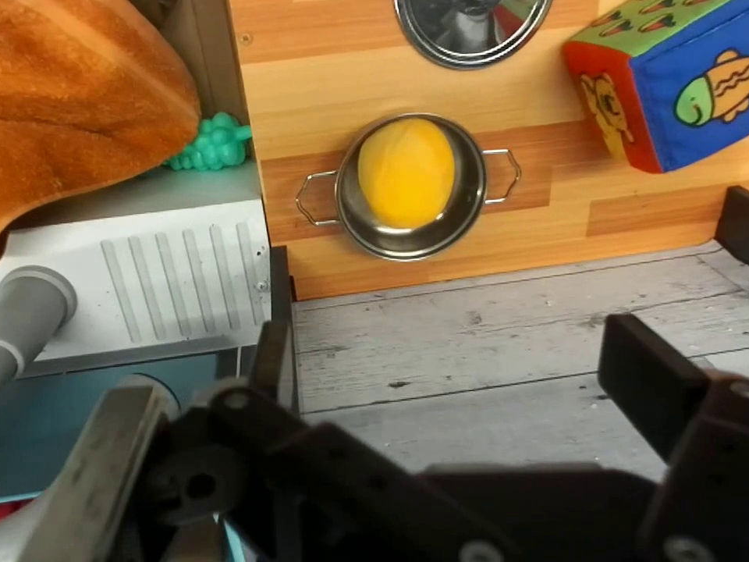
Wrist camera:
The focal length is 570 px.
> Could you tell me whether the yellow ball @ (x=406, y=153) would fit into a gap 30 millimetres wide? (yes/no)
No
